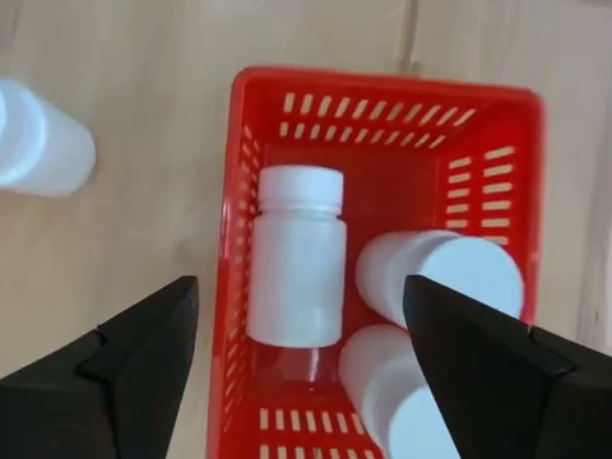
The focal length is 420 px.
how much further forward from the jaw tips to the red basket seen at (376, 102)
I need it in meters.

0.069 meters

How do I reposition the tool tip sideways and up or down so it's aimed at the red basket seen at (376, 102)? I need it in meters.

right 0.029 meters, up 0.044 meters

